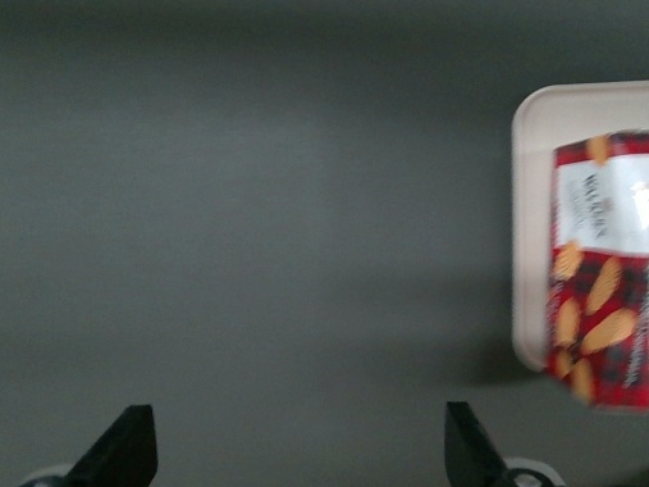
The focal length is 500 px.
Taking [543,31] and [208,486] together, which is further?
[208,486]

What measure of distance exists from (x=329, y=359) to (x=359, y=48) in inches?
11.32

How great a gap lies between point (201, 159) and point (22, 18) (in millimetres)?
200

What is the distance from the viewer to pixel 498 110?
443mm

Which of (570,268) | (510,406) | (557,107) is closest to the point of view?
(570,268)

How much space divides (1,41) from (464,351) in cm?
50.6

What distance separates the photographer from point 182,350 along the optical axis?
1.557 feet

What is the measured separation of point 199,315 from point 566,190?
0.340 meters

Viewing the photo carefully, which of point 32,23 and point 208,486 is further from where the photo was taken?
point 208,486

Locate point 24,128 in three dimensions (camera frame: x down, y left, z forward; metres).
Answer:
(-0.106, 0.278, 0.463)

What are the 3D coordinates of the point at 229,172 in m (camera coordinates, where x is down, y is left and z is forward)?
(-0.065, 0.087, 0.459)

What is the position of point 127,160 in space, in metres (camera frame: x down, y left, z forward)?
(-0.076, 0.182, 0.462)

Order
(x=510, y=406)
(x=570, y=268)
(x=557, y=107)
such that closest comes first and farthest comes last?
1. (x=570, y=268)
2. (x=557, y=107)
3. (x=510, y=406)

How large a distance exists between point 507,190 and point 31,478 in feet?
1.747

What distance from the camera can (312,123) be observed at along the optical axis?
455 millimetres

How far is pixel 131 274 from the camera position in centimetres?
47.0

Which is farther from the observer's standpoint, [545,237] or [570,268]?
[545,237]

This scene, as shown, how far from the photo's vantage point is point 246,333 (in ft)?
1.547

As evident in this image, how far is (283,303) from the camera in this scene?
1.535 ft

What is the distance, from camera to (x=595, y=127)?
431 mm

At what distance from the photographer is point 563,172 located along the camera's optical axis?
15.71 inches

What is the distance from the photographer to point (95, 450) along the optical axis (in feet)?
0.397

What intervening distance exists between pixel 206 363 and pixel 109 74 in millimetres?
279
